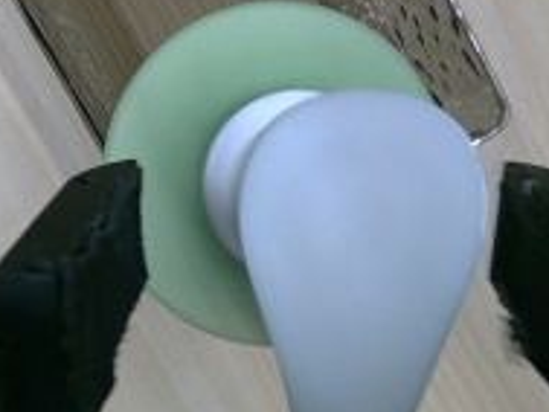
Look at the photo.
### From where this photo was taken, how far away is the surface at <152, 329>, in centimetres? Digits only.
33.1

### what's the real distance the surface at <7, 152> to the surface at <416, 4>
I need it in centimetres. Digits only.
21.0

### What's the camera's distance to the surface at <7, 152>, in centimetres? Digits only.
31.1

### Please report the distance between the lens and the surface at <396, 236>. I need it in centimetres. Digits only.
8.0

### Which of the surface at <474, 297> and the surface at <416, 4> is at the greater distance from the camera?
surface at <474, 297>

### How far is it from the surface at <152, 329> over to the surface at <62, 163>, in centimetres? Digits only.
9.7

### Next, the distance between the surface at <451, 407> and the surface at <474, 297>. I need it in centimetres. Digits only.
6.3

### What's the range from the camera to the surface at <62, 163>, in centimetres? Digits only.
31.5

